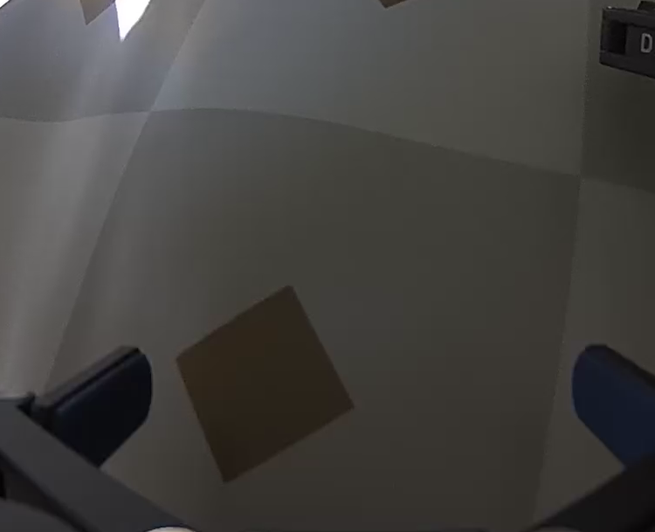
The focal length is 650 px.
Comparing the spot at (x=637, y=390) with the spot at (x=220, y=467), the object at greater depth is the spot at (x=220, y=467).
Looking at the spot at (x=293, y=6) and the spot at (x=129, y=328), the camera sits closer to the spot at (x=129, y=328).
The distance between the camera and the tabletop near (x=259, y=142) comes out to 22.7 centimeters.
